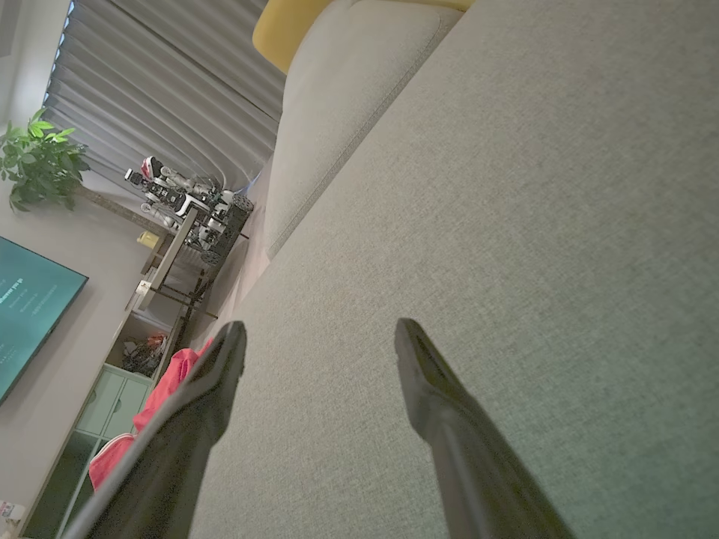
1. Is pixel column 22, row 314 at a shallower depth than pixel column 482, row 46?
No
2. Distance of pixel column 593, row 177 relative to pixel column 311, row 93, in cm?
The distance separating pixel column 311, row 93 and pixel column 593, row 177 is roughly 98.3 cm.
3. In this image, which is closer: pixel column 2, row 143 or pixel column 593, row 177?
Between pixel column 593, row 177 and pixel column 2, row 143, the nearer to the camera turns out to be pixel column 593, row 177.
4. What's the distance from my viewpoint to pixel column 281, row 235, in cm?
Relative to the camera, pixel column 281, row 235 sits at a depth of 73.2 cm.
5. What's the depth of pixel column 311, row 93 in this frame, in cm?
Relative to the camera, pixel column 311, row 93 sits at a depth of 101.6 cm.
